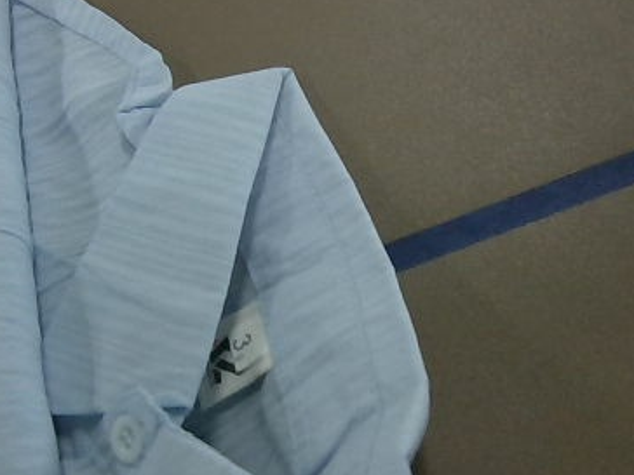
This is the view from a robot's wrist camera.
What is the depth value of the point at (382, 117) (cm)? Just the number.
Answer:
25.9
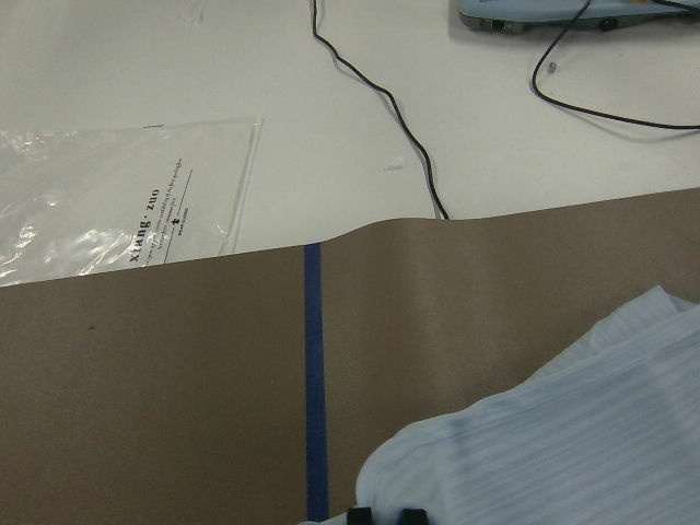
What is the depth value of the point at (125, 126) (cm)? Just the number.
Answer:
57.1
